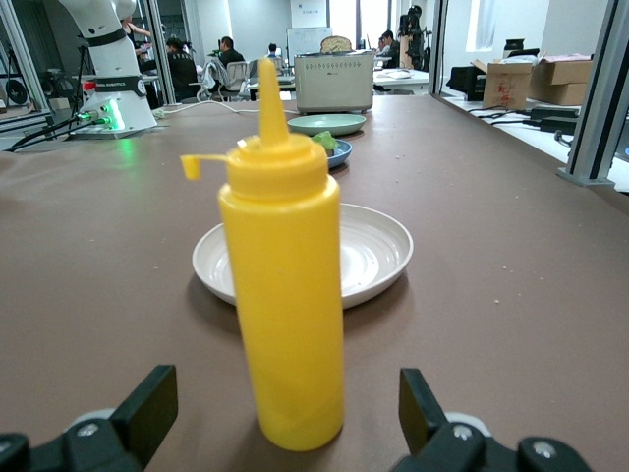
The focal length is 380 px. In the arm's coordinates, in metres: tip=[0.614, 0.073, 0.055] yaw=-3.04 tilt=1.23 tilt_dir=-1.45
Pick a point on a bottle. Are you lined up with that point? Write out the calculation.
Bottle: pixel (280, 197)
Spot straight below the gripper: (291, 376)
Gap right in the picture ≈ 0.004 m
Gap up in the picture ≈ 0.000 m
Picture right, in the arm's axes = (cos(yaw), sin(yaw)) = (cos(-3.04), sin(-3.04)) = (-0.995, -0.101)
Picture up, in the arm's axes = (-sin(yaw), cos(yaw)) = (0.101, -0.995)
Move = gap right × picture right + gap up × picture up = 0.004 × (-0.995, -0.101) + 0.000 × (0.101, -0.995) = (-0.004, 0.000) m
New position = tip + move = (0.614, 0.073) + (-0.004, 0.000) = (0.610, 0.073) m
Distance to move = √((-0.004)² + 0.000²) = 0.004 m
Lined up (within 0.02 m)? 0.004 < 0.02, so yes
